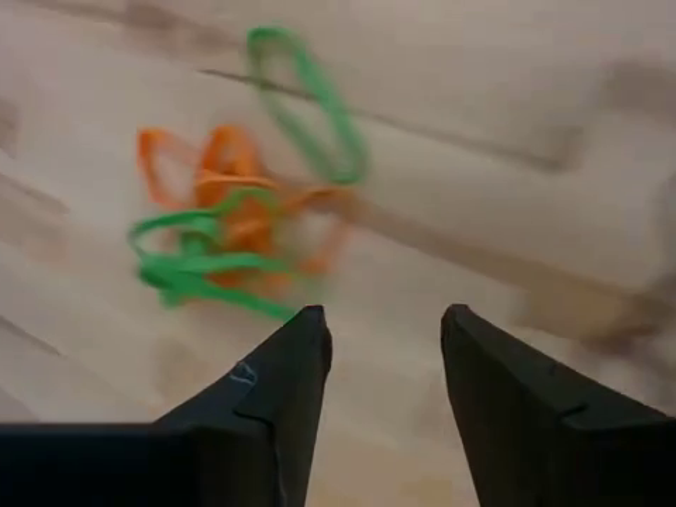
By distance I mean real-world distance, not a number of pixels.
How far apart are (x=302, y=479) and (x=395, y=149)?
0.137m

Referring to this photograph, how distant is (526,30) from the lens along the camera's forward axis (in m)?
0.162

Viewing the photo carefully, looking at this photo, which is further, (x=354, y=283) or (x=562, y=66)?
(x=354, y=283)

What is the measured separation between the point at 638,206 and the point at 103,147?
24.8cm

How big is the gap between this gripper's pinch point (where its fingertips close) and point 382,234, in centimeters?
8.6

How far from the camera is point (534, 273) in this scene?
0.558 ft

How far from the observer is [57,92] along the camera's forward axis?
0.253 m

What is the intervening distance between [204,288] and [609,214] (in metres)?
0.161

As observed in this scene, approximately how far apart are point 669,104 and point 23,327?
346 millimetres

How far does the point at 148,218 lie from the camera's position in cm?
23.6

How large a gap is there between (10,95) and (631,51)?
1.024ft

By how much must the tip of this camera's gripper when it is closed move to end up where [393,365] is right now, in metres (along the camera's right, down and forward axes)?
(0.011, 0.030, 0.086)

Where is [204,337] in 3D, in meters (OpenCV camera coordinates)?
(-0.066, 0.042, 0.232)

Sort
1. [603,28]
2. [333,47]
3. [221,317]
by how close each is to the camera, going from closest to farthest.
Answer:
[603,28], [333,47], [221,317]

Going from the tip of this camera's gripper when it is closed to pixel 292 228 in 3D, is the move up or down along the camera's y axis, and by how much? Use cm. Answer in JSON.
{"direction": "up", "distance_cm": 2.9}

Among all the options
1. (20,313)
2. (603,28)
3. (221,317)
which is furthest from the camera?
(20,313)

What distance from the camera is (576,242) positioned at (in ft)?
0.536

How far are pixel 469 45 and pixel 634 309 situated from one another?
0.113 meters

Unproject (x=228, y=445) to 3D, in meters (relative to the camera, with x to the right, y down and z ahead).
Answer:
(-0.010, 0.017, 0.041)

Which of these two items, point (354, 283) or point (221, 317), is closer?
point (354, 283)

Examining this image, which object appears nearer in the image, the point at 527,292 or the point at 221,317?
the point at 527,292

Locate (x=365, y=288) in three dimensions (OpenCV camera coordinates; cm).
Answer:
(1.2, 1.5, 19.6)

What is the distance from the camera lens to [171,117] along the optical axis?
8.87 inches

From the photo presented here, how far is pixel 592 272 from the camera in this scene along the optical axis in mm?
162

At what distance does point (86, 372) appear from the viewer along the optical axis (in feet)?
0.878

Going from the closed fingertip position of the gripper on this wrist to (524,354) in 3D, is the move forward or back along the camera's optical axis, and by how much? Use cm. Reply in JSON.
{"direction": "back", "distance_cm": 3.0}

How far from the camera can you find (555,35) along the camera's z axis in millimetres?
159
